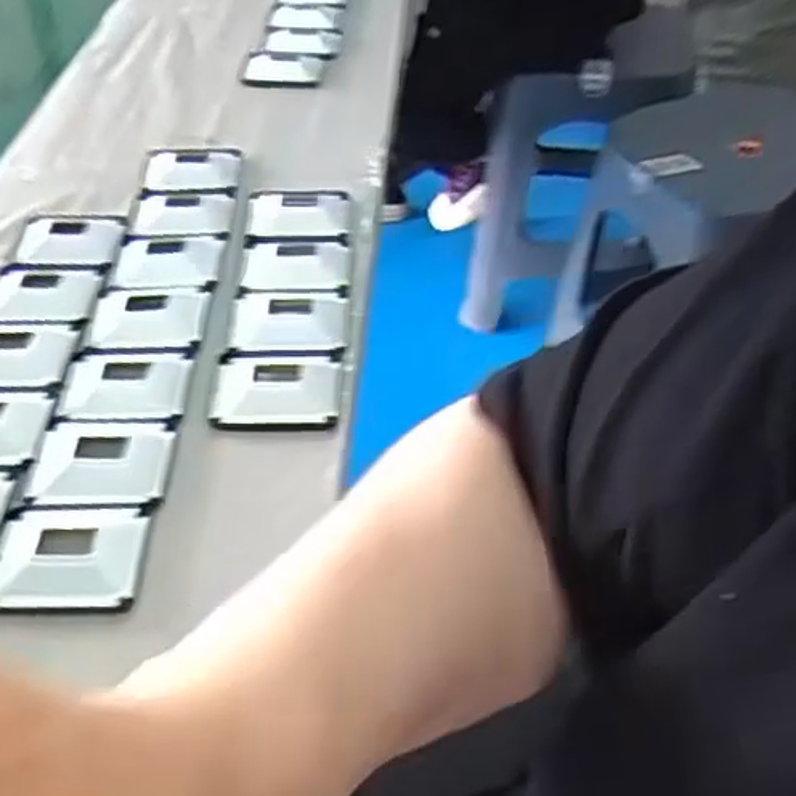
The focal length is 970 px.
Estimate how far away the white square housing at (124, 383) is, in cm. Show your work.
Edge pixels: (63, 386), (187, 386)
Real size: about 7.8 cm
Size in pixels = 187 - 63 = 124 px
Depth = focal length * real size / size in pixels = 970 * 7.8 / 124 = 61.0 cm
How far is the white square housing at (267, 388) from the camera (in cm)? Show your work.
Edge pixels: (213, 392), (340, 392)
Real size: about 7.9 cm
Size in pixels = 340 - 213 = 127 px
Depth = focal length * real size / size in pixels = 970 * 7.9 / 127 = 60.3 cm
